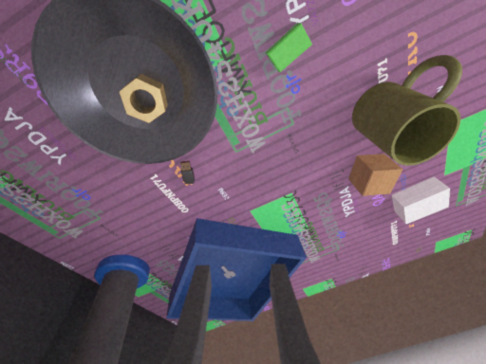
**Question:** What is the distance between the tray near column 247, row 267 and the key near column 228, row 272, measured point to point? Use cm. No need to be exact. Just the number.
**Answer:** 4

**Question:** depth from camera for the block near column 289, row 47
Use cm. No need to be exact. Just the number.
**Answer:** 23

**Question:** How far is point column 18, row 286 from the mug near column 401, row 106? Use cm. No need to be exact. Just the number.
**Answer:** 55

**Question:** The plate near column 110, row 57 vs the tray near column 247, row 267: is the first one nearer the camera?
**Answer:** yes

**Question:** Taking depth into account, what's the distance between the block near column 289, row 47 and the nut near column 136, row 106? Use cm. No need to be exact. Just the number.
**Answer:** 17

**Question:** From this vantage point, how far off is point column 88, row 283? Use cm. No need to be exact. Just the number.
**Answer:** 43

